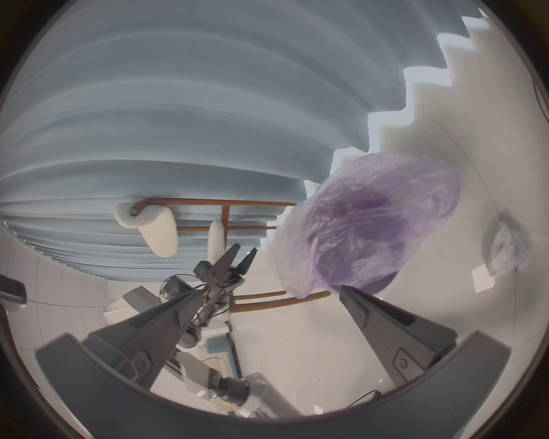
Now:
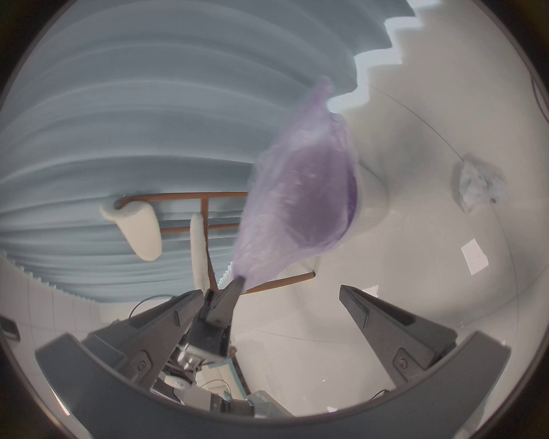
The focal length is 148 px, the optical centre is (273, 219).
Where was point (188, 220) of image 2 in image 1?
[206, 223]
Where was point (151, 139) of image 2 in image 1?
[171, 144]
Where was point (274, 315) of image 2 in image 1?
[281, 318]
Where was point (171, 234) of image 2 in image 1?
[188, 233]
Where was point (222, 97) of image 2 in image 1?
[255, 102]
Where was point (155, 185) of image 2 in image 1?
[175, 190]
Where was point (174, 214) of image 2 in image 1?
[192, 214]
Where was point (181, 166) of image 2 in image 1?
[203, 170]
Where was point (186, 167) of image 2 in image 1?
[208, 172]
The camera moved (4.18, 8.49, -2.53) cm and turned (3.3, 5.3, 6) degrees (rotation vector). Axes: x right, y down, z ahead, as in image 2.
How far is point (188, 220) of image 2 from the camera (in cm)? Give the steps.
Match in image 1: (206, 223)
Lens distortion: too large to triangulate
Estimated depth ≈ 72.4 cm
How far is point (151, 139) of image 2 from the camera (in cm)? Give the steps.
Match in image 1: (171, 144)
Lens distortion: too large to triangulate
Estimated depth ≈ 31.4 cm
